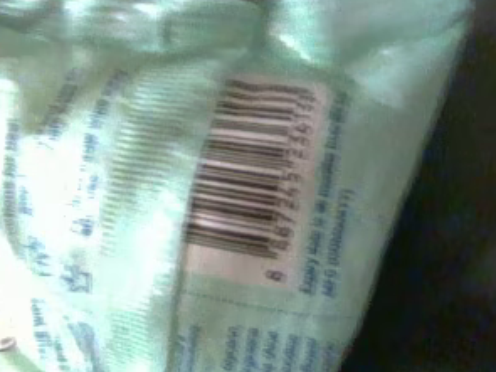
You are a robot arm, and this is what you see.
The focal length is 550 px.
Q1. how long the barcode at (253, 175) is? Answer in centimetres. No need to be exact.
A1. approx. 2 centimetres

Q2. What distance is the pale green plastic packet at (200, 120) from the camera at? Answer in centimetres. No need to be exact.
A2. approx. 7 centimetres

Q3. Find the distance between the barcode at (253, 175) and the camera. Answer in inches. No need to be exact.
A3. approx. 3 inches

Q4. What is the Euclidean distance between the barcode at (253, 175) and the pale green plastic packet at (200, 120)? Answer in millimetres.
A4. approx. 10 millimetres

